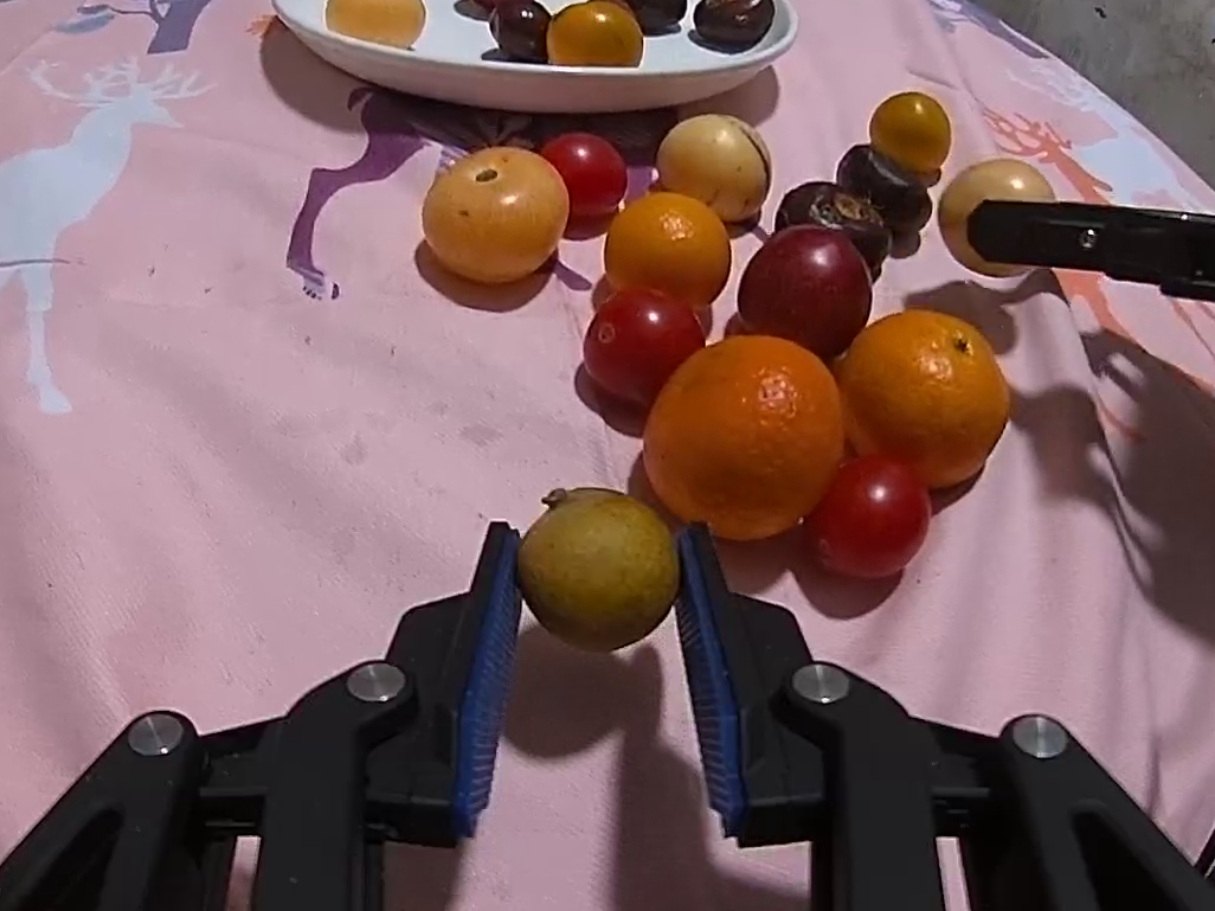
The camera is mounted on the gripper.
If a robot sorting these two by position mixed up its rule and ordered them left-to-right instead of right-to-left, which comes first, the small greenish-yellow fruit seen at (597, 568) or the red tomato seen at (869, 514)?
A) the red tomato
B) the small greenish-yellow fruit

B) the small greenish-yellow fruit

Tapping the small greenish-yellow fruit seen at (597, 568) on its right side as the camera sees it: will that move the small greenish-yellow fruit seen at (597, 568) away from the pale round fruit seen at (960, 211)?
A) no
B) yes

B) yes

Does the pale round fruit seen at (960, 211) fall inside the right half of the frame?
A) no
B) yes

B) yes

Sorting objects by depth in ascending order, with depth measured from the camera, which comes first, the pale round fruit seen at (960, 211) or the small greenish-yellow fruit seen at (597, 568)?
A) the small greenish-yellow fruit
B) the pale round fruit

A) the small greenish-yellow fruit

